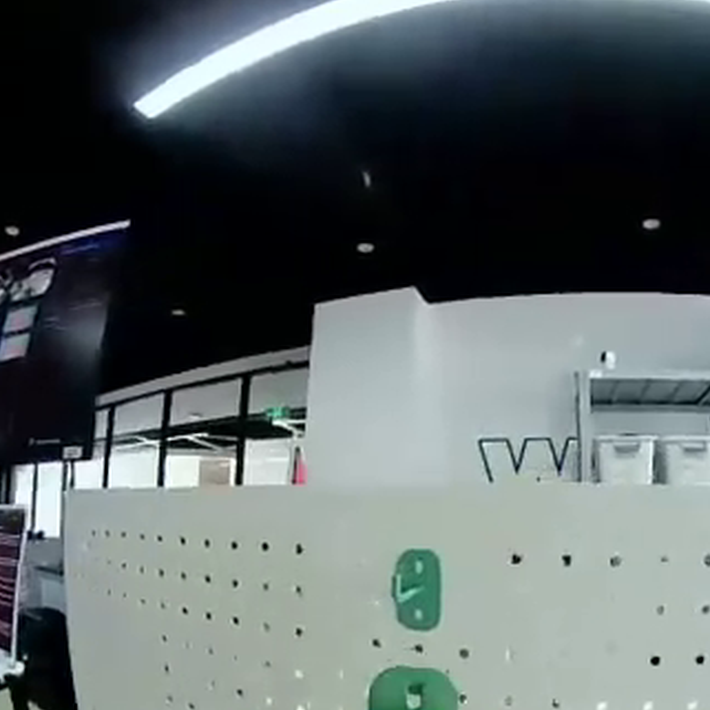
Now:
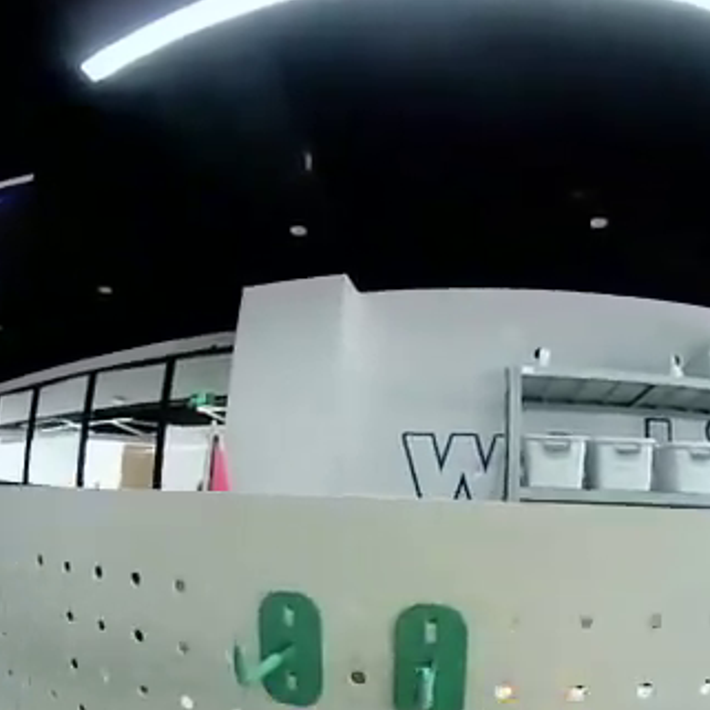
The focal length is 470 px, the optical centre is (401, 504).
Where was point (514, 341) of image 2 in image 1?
[580, 346]
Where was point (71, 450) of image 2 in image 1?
[151, 465]
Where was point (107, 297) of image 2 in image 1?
[180, 318]
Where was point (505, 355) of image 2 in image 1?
[573, 359]
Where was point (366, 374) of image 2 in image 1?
[439, 384]
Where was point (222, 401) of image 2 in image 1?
[300, 414]
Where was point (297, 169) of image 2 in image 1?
[358, 188]
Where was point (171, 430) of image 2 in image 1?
[250, 444]
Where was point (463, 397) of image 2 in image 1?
[535, 402]
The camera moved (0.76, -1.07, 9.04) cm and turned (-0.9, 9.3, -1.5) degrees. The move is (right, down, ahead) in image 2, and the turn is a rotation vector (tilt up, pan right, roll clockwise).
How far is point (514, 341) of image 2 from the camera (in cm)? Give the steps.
Same point in image 1: (580, 346)
Lens distortion: too large to triangulate
Depth ≈ 256.9 cm
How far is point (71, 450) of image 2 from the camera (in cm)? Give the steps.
Same point in image 1: (151, 465)
Lens distortion: too large to triangulate
Depth ≈ 380.1 cm
